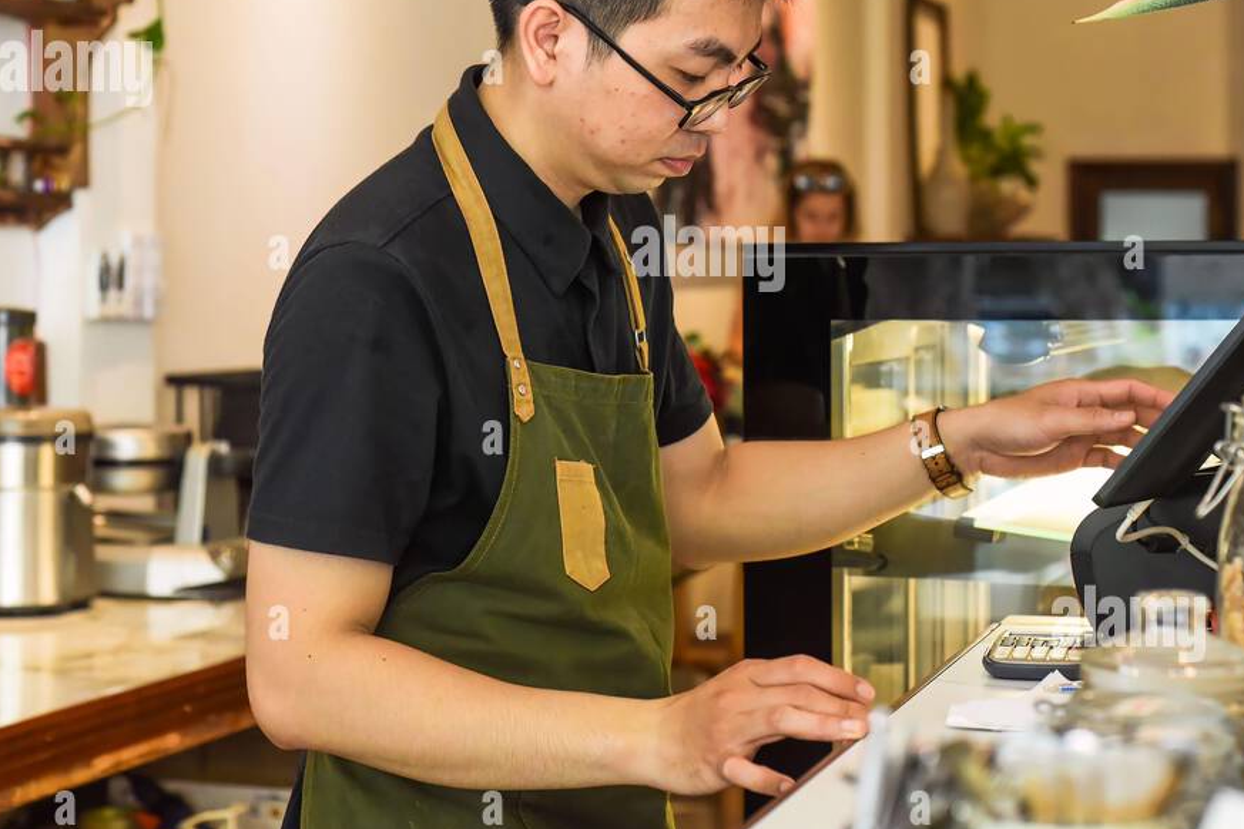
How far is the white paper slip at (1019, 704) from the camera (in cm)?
117.7
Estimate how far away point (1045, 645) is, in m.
1.398
